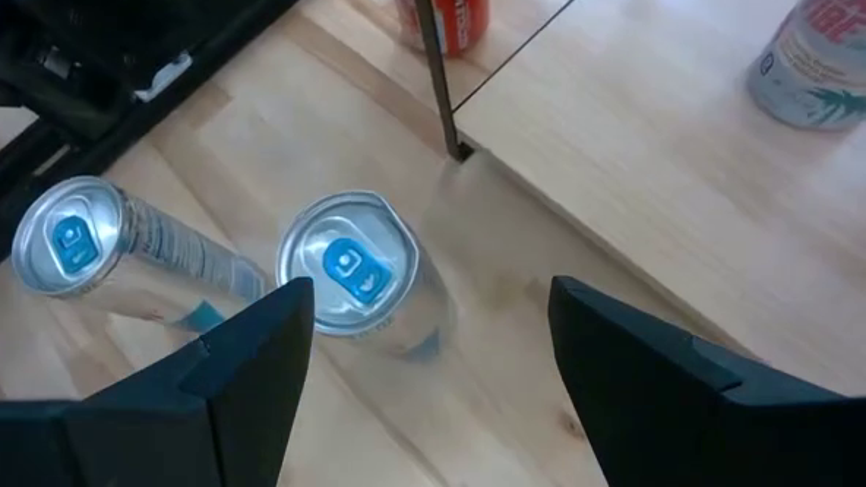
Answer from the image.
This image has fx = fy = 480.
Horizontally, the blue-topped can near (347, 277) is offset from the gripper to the left.
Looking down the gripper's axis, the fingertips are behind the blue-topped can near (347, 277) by five centimetres.
